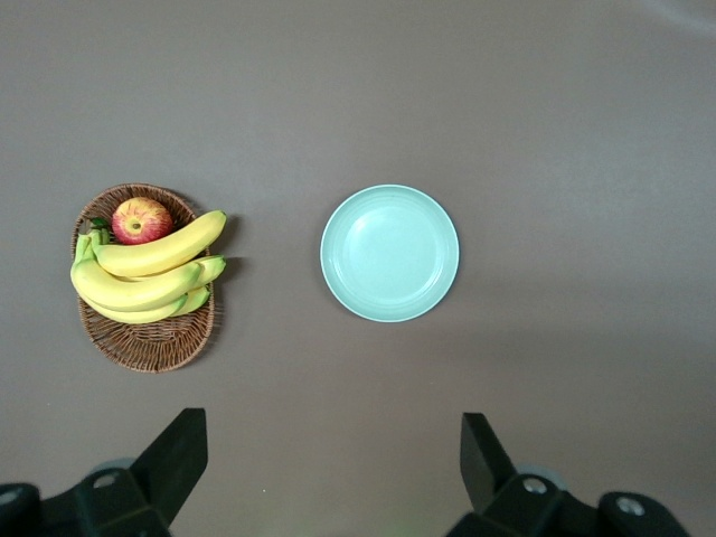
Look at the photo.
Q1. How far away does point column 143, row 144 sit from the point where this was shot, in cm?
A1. 63.7 centimetres

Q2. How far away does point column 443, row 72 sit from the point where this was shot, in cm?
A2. 61.4 centimetres

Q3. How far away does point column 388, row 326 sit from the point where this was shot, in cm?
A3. 66.0 centimetres

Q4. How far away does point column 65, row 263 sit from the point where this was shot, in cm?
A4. 66.2 centimetres

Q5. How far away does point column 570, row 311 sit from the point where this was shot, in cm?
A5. 65.0 centimetres

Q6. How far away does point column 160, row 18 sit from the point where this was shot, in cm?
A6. 61.5 centimetres

